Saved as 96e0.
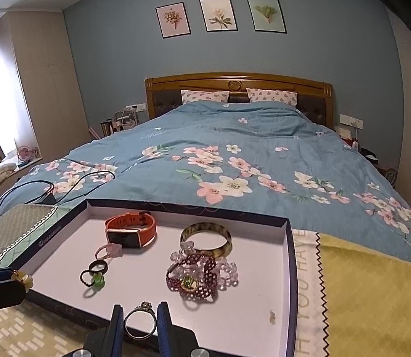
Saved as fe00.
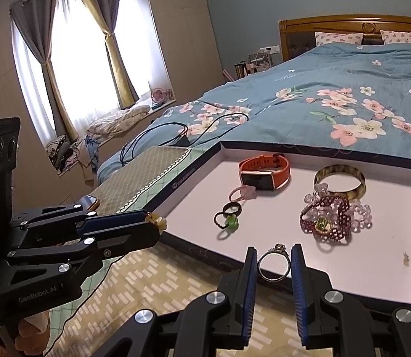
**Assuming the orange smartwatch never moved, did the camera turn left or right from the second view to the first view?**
Right

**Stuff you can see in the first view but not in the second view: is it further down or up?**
Up

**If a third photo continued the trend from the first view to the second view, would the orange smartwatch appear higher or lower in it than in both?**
Higher

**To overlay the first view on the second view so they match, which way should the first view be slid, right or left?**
Right

